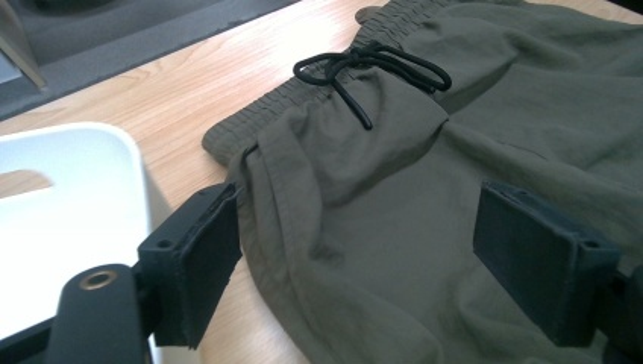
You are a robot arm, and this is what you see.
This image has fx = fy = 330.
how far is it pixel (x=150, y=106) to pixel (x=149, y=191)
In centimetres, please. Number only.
18.6
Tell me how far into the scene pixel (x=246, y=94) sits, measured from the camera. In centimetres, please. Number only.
31.4
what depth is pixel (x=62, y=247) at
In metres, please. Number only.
0.230
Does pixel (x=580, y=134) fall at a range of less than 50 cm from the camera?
yes
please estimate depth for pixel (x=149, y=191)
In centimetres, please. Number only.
15.5
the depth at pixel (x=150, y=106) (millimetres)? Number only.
306
